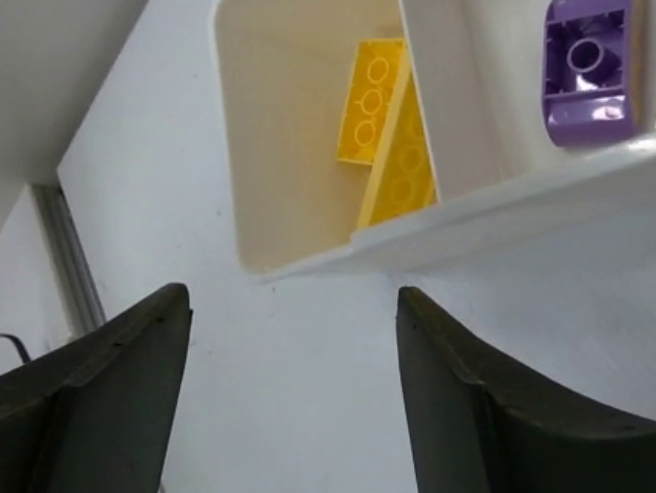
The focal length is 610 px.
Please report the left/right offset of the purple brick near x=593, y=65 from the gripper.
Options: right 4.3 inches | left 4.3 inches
right 4.3 inches

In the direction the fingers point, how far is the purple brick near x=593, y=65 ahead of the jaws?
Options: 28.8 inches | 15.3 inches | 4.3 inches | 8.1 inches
4.3 inches

